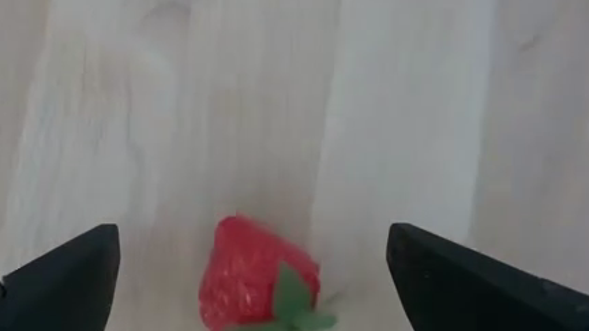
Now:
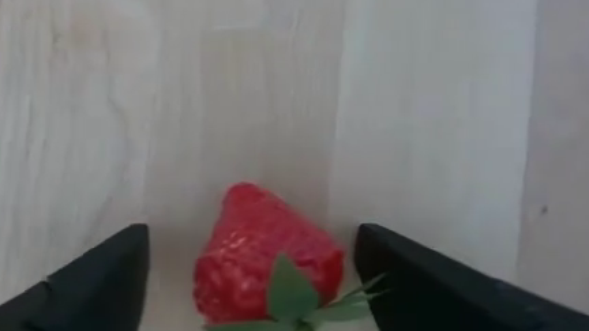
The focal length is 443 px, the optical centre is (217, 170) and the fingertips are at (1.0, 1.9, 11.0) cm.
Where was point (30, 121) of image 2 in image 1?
[58, 154]
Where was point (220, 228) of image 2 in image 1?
[218, 253]
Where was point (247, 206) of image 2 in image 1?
[239, 234]
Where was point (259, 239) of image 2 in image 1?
[253, 259]
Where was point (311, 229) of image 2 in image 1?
[289, 251]
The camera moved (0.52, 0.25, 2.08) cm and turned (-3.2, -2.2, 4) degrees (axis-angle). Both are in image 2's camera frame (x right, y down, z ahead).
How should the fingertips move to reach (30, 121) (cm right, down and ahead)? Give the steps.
Same point in image 1: (58, 154)
Lens distortion: small
Without the rotation = (58, 154) rotated by (3.2, 2.2, -4) degrees = (75, 140)
Parallax in x = 75 - 30 = 45 px
Pixels from centre = 75 - 217 = -142 px
Depth = (focal length × move right - pixels from centre × move ahead) / parallax = (443 × 0.52 - (-142) × 2.08) / 45 = (230.36 - (-295.36)) / 45 = 525.72 / 45 = 11.7 cm
Right of the camera = (x - centre x) × depth / focal length = (30 - 217) × 11.7 / 443 = -4.9 cm
Down from the camera = (y - centre y) × depth / focal length = (121 - 170) × 11.7 / 443 = -1.3 cm
Offset = (right, down, depth) - fingertips = (-4.9, -1.3, 11.7) - (1.0, 1.9, 11.0) = (-5.9, -3.2, 0.7) cm
Between the fingers? no
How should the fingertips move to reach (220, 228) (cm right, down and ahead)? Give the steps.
Same point in image 1: (218, 253)
Lens distortion: small
Without the rotation = (218, 253) rotated by (3.2, 2.2, -4) degrees = (240, 227)
Parallax in x = 240 - 220 = 20 px
Pixels from centre = 240 - 217 = 23 px
Depth = (focal length × move right - pixels from centre × move ahead) / parallax = (443 × 0.52 - 23 × 2.08) / 20 = (230.36 - 47.84) / 20 = 182.52 / 20 = 9.1 cm
Right of the camera = (x - centre x) × depth / focal length = (220 - 217) × 9.1 / 443 = 0.1 cm
Down from the camera = (y - centre y) × depth / focal length = (228 - 170) × 9.1 / 443 = 1.2 cm
Offset = (right, down, depth) - fingertips = (0.1, 1.2, 9.1) - (1.0, 1.9, 11.0) = (-0.9, -0.7, -1.9) cm
Between the fingers? maybe
